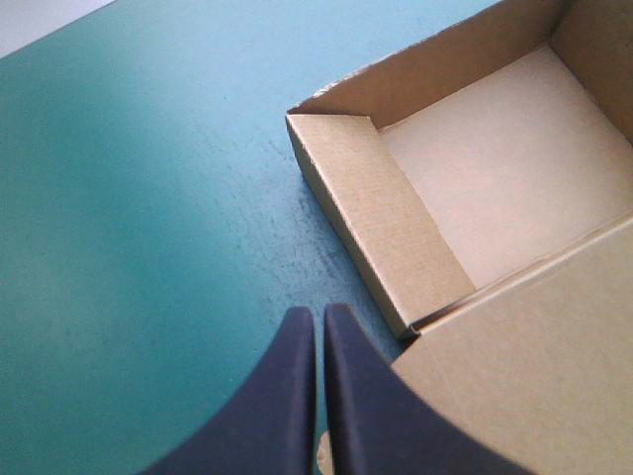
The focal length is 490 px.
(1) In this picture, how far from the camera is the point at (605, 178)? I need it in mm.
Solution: ~434 mm
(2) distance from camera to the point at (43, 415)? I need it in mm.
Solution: ~421 mm
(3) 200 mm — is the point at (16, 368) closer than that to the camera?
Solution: no
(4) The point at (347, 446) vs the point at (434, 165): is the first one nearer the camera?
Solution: yes
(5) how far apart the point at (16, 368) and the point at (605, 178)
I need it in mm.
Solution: ~546 mm
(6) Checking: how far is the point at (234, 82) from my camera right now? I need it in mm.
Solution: ~521 mm
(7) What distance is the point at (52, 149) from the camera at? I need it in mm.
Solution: ~514 mm
